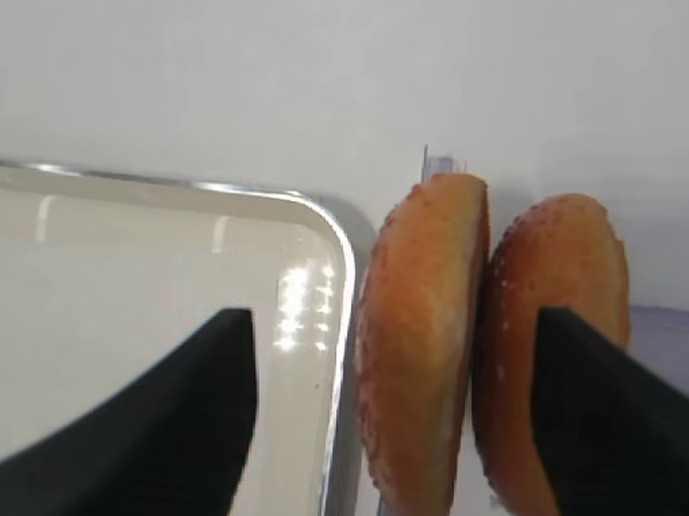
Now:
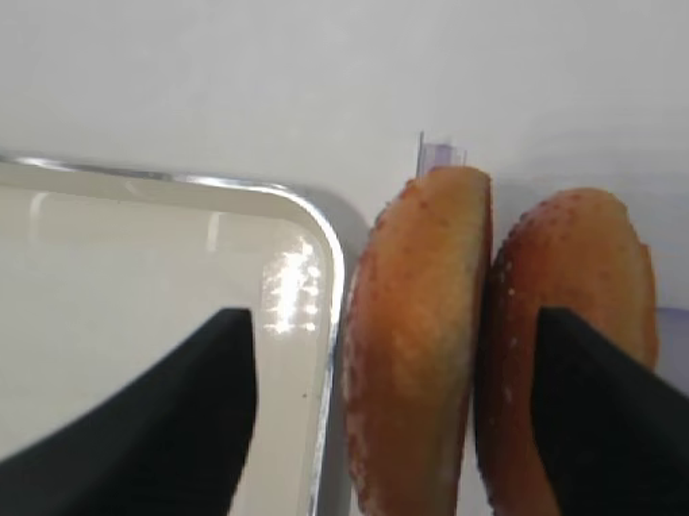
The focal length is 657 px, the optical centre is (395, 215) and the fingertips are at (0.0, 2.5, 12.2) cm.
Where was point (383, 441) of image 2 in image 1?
[391, 403]
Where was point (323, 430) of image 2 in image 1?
[334, 414]
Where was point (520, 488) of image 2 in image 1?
[511, 456]
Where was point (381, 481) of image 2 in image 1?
[390, 440]
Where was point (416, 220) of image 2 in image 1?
[421, 217]
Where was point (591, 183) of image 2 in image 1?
[581, 191]
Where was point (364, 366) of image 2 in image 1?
[375, 341]
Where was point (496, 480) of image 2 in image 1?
[490, 452]
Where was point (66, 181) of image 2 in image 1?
[75, 185]
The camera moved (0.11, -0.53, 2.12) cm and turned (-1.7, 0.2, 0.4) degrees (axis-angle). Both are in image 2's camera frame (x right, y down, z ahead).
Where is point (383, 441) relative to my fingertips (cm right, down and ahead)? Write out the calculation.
Same point in image 1: (391, 403)
Lens distortion: small
Corrected for the turn = (391, 403) rotated by (1.7, -0.2, -0.4) degrees = (390, 382)
Parallax in y = 382 − 441 = -59 px
Pixels from centre = 382 − 215 = 167 px
Depth = (focal length × move down − pixels from centre × move ahead) / parallax = (657 × (-0.53) − 167 × 2.12) / (-59) = (-348.21 − 354.04) / (-59) = -702.25 / (-59) = 11.9 cm
Right of the camera = (x − centre x) × depth / focal length = (383 − 395) × 11.9 / 657 = -0.2 cm
Down from the camera = (y − centre y) × depth / focal length = (441 − 215) × 11.9 / 657 = 4.1 cm
From the fingertips = (right, down, depth) − fingertips = (-0.2, 4.1, 11.9) − (0.0, 2.5, 12.2) = (-0.2, 1.6, -0.3) cm
Between the fingers? maybe
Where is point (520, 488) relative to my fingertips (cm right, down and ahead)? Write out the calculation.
Same point in image 1: (511, 456)
Lens distortion: small
Corrected for the turn = (511, 456) rotated by (1.7, -0.2, -0.4) degrees = (509, 433)
Parallax in y = 433 − 488 = -55 px
Pixels from centre = 433 − 215 = 218 px
Depth = (focal length × move down − pixels from centre × move ahead) / parallax = (657 × (-0.53) − 218 × 2.12) / (-55) = (-348.21 − 462.16) / (-55) = -810.37 / (-55) = 14.7 cm
Right of the camera = (x − centre x) × depth / focal length = (520 − 395) × 14.7 / 657 = 2.8 cm
Down from the camera = (y − centre y) × depth / focal length = (488 − 215) × 14.7 / 657 = 6.1 cm
From the fingertips = (right, down, depth) − fingertips = (2.8, 6.1, 14.7) − (0.0, 2.5, 12.2) = (2.8, 3.6, 2.5) cm
Between the fingers? no
